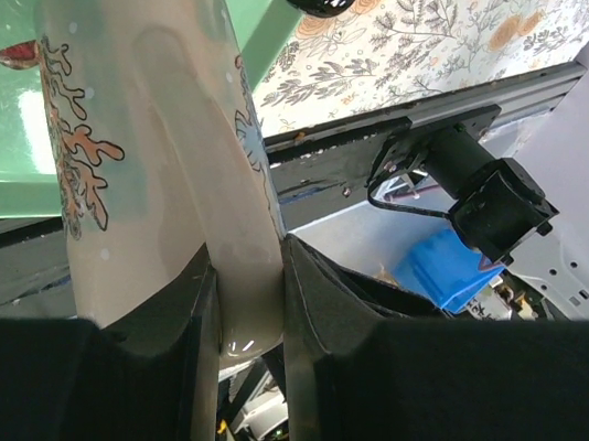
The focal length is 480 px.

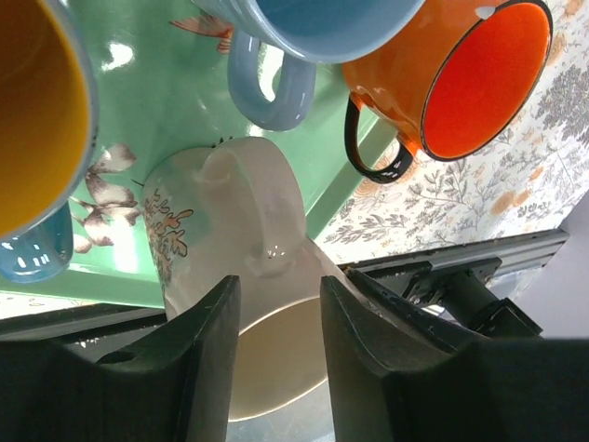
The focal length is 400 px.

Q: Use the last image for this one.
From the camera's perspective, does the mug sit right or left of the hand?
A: left
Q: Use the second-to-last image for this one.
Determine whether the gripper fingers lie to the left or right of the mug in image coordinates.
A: right
